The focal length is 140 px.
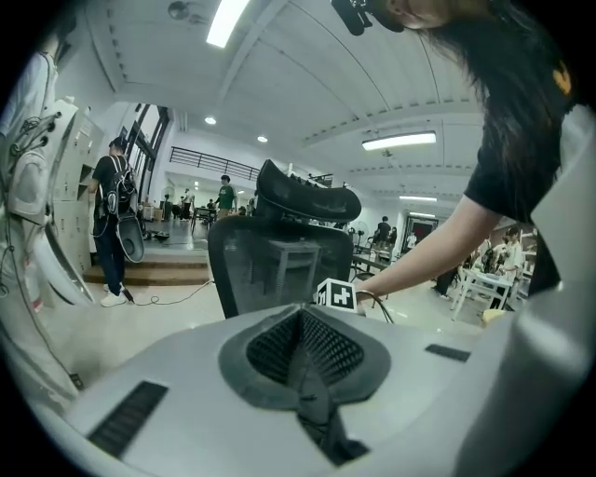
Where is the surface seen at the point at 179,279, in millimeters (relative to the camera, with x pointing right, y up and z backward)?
(-1559, -552, -1472)

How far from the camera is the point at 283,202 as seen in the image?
33.8 centimetres

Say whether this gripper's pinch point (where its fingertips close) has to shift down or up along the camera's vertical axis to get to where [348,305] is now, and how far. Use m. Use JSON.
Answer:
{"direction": "down", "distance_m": 0.079}

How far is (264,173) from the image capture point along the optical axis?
289 mm

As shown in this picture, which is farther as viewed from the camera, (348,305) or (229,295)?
(229,295)

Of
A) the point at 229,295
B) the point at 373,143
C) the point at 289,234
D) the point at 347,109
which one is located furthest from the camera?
the point at 373,143

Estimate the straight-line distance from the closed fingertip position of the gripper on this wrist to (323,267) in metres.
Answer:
0.409

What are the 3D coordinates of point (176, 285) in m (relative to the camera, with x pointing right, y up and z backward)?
(-1.581, -0.632, -1.429)

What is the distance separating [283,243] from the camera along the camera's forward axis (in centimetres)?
42.5

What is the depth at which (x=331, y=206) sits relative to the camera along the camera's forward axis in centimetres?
43.1

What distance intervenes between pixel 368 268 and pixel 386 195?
11.127 feet

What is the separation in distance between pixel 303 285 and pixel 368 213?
5148mm

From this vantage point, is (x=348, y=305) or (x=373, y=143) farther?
(x=373, y=143)

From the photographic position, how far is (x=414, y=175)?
2.736 m

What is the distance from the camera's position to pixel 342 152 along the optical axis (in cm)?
295.3

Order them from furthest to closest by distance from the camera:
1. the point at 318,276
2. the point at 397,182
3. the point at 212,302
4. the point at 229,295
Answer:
the point at 397,182 → the point at 212,302 → the point at 318,276 → the point at 229,295

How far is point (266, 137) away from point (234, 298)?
3043 mm

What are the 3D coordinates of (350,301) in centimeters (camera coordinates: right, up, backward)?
(10.2, -12.8, -25.4)

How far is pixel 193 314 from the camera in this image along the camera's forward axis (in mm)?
1093

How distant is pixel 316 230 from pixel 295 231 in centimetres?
8.6

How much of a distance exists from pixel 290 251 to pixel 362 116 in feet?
7.950

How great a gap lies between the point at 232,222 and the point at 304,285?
0.299 m

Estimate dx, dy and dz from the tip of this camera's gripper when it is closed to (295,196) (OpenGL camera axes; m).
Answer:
(-0.016, 0.163, -0.259)

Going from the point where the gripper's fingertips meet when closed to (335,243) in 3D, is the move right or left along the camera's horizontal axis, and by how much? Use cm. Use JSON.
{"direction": "right", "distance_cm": 13.8}

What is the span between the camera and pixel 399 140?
5.114 feet

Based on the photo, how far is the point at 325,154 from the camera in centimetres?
322.1

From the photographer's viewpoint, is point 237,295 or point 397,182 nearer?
point 237,295
